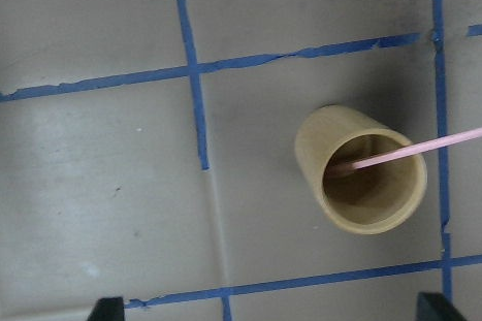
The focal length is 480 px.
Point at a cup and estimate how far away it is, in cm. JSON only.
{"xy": [373, 199], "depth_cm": 40.8}
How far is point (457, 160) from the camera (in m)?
0.480
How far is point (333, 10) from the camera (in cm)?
45.0
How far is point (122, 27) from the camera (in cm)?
45.4
